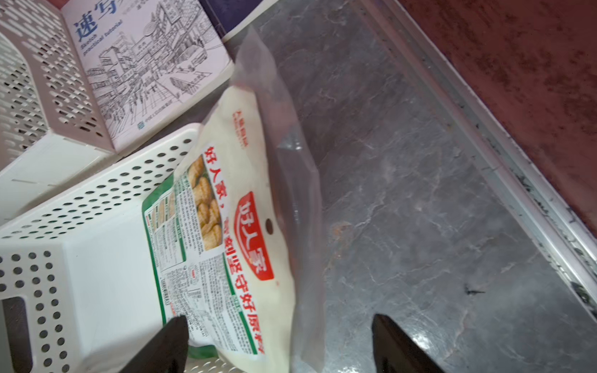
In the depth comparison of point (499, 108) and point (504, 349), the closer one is point (504, 349).
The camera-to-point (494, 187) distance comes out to 9.8 inches.
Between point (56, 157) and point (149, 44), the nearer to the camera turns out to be point (56, 157).
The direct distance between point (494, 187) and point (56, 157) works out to 18.2 inches.
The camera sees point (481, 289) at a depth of 9.3 inches.
